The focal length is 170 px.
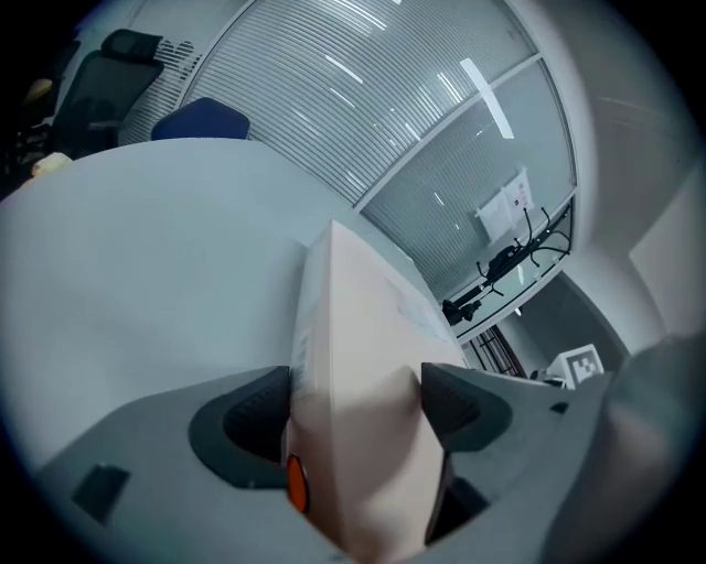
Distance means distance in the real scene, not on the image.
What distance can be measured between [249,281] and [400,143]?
82.8 centimetres

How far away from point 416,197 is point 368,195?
256 millimetres

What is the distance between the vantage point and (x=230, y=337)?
0.10 metres

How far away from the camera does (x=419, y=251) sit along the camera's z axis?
37.99 inches

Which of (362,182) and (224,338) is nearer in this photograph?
(224,338)

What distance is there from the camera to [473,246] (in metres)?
0.94

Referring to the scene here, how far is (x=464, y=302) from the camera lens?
88.0cm

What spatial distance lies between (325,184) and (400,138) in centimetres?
40.4

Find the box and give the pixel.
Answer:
(360, 353)

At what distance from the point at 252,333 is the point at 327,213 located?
402 mm

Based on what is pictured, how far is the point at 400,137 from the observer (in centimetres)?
58.0

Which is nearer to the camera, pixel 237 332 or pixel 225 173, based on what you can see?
pixel 237 332

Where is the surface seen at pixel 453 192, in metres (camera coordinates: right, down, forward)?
(0.537, -0.483, 0.745)

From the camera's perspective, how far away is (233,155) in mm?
285

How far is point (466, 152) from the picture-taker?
607 millimetres

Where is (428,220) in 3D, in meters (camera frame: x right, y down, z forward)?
(0.419, -0.343, 0.851)

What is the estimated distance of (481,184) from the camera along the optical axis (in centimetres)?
70.7

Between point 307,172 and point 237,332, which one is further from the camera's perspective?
point 307,172
